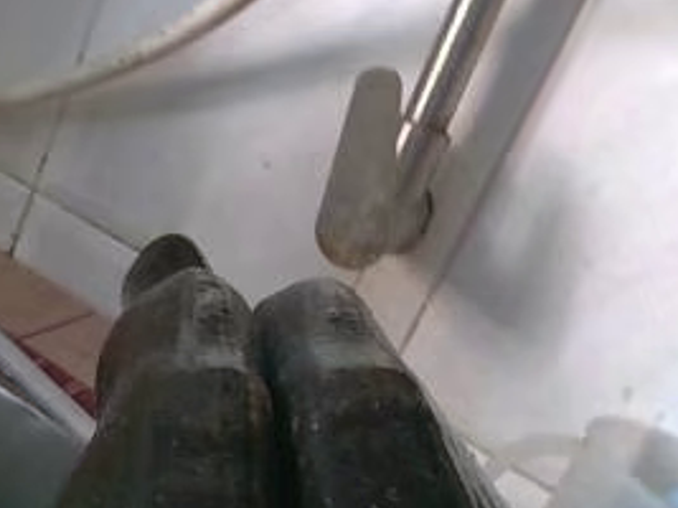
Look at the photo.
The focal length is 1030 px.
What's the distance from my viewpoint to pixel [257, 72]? ~43.4 cm.
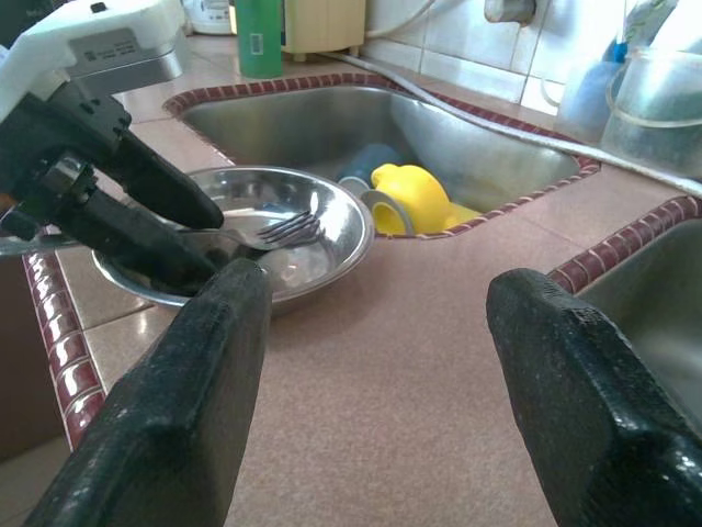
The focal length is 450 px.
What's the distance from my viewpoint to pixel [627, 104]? ~39.3 cm.
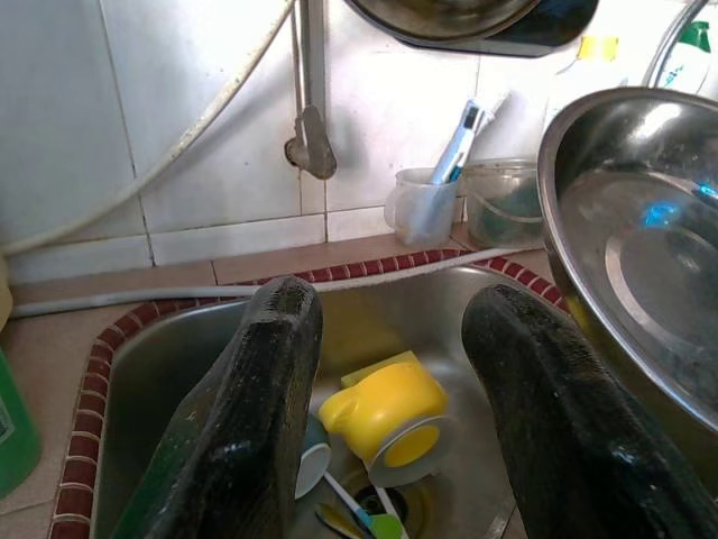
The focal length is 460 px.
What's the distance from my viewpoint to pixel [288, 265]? ~48.5 cm.
